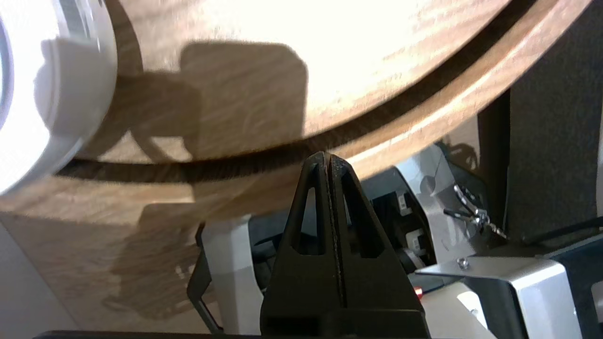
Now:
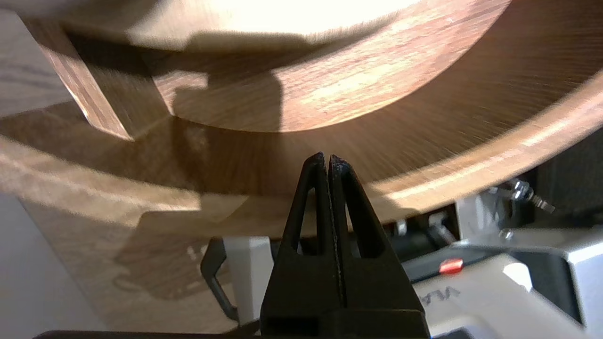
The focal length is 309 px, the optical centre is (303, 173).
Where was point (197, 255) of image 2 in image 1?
[185, 275]
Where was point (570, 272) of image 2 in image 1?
[516, 297]
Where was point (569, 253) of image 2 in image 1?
[512, 282]
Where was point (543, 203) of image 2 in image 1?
[498, 230]
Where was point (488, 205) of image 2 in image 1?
[458, 223]
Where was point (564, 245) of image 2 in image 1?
[510, 273]
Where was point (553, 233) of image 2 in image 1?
[503, 261]
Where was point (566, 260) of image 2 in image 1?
[513, 286]
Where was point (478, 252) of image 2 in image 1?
[437, 280]
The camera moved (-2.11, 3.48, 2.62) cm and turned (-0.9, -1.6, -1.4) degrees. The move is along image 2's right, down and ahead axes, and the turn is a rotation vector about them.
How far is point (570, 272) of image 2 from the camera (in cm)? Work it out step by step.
In image 1: (516, 297)
Lens distortion: small
Without the rotation = (516, 297) rotated by (0.9, 1.6, 1.4) degrees = (524, 299)
Disparity in x = 524 - 570 = -46 px
Pixels from centre = 524 - 303 = 221 px
Depth = (focal length * move right - pixels from centre * move ahead) / disparity = (309 * (-2.11) - 221 * 2.62) / (-46) = (-651.99 - 579.02) / (-46) = -1231.01 / (-46) = 26.8 cm
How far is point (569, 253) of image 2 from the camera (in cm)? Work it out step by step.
In image 1: (512, 282)
Lens distortion: small
Without the rotation = (512, 282) rotated by (0.9, 1.6, 1.4) degrees = (521, 284)
Disparity in x = 521 - 569 = -48 px
Pixels from centre = 521 - 303 = 218 px
Depth = (focal length * move right - pixels from centre * move ahead) / disparity = (309 * (-2.11) - 218 * 2.62) / (-48) = (-651.99 - 571.16) / (-48) = -1223.15 / (-48) = 25.5 cm
